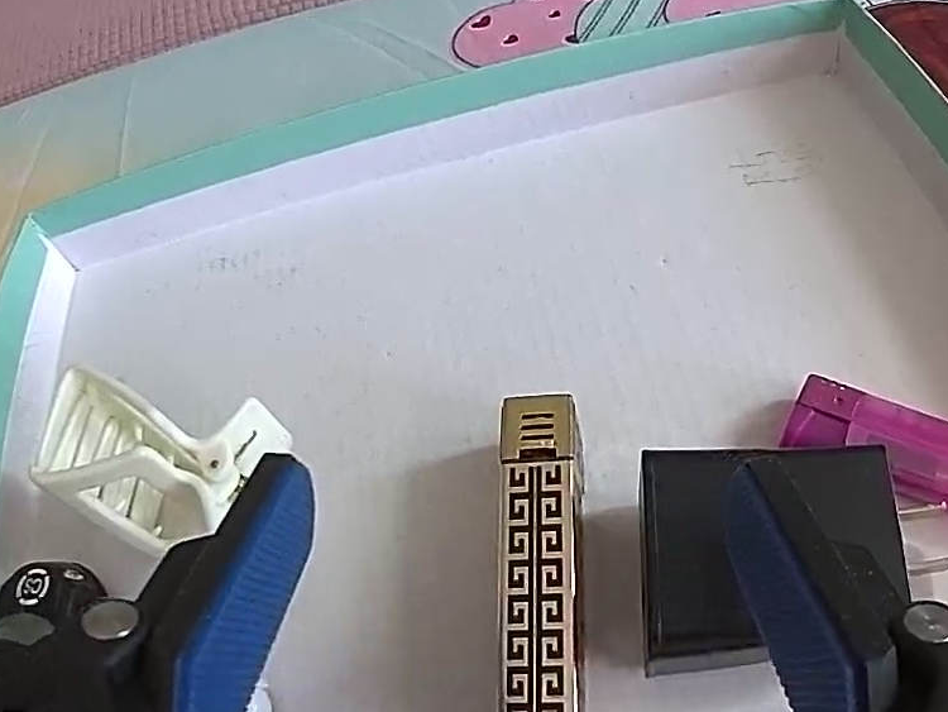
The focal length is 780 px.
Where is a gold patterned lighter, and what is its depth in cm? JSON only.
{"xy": [540, 584], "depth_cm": 14.1}
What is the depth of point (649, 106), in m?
0.25
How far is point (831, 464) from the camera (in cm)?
13.9
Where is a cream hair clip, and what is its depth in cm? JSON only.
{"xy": [145, 464], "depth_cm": 14.3}
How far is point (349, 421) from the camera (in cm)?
19.5
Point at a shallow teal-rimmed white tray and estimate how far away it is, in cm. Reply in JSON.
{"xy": [44, 256], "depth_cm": 23.5}
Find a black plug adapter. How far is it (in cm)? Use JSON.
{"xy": [702, 572], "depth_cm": 12.9}
